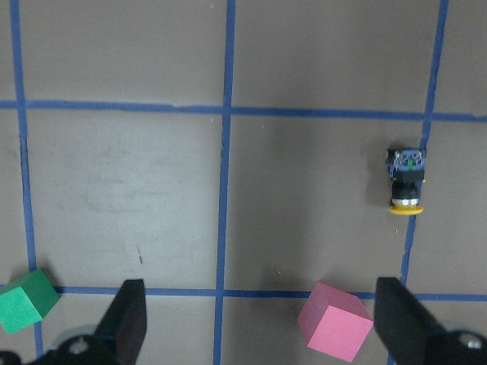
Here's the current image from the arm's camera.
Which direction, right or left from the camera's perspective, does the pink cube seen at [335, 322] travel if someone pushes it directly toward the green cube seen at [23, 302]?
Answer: Left.
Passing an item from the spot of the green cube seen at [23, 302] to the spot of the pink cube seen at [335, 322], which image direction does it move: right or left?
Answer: Right.
